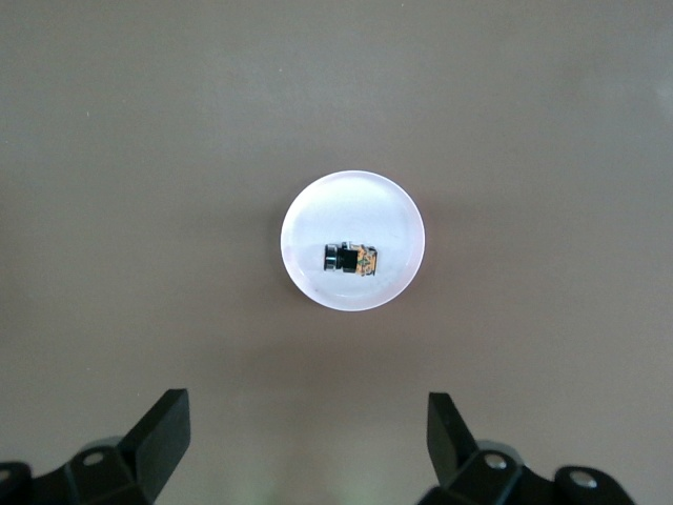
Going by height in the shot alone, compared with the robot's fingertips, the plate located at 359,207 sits higher.
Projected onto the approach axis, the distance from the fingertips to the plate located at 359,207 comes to 37 centimetres.
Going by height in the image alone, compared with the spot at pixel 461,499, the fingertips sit higher.
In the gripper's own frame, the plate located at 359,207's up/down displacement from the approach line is 8 centimetres up.
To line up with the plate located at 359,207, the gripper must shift right.
